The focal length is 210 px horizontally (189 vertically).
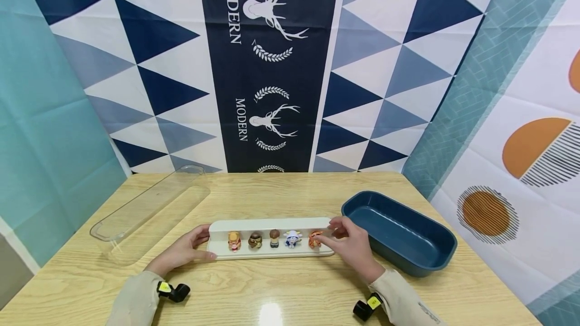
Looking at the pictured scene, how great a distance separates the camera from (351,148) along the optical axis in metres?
0.739

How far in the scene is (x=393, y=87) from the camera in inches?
23.91

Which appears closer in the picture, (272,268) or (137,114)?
(272,268)

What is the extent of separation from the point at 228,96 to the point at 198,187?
34.6cm

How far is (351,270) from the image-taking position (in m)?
0.479

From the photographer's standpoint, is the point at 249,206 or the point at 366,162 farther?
the point at 366,162

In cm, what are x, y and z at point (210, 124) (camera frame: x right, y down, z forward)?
(-22.6, -13.2, 67.0)

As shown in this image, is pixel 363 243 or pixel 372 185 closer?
pixel 363 243

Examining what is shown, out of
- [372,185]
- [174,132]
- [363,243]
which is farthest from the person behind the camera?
[372,185]

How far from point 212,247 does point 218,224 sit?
0.059m

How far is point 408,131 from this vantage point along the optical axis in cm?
69.6

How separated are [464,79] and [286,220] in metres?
0.662

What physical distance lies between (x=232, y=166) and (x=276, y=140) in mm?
199

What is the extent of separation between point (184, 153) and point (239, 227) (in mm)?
378

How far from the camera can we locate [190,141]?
69.7cm

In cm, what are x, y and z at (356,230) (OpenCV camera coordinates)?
(15.2, 15.3, 43.9)

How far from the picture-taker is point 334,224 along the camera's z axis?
486 millimetres

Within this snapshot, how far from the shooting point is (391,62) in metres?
0.569

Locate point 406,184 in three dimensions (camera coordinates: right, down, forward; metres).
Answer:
(0.440, 0.084, 0.765)

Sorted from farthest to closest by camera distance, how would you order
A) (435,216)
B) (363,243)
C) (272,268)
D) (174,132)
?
(174,132) → (435,216) → (272,268) → (363,243)

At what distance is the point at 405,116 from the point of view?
66.2cm

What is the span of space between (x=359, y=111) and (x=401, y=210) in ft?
1.101

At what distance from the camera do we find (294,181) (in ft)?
2.512
